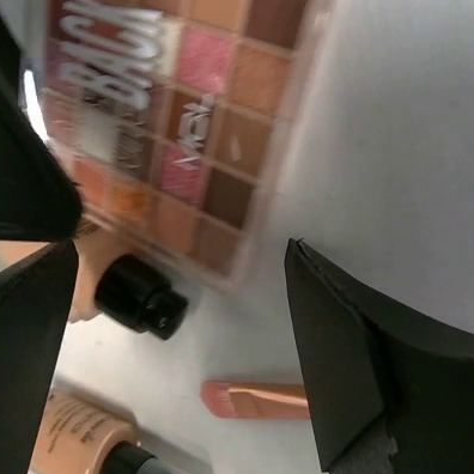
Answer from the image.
<question>If a sheet were pulled sideways across the picture so it covered the beige bottle at x=84, y=442 before the palette, which side would it come from, right or left?</question>
<answer>left</answer>
<question>In a swap of the beige bottle at x=84, y=442 and the palette, is the beige bottle at x=84, y=442's trip across the image toward the right or left?</question>
<answer>right</answer>
<question>Facing the same way as the lens, would the black cap at x=134, y=293 be off to your right or left?</question>
<answer>left</answer>
<question>If pixel rows were numbered from the bottom of the photo upward, which of the beige bottle at x=84, y=442 or the palette would sit on a higher-numbered row?</question>
<answer>the palette</answer>
<question>Starting from the centre of the picture, which direction leads toward the black cap at x=134, y=293, left or right?</question>
<answer>left</answer>
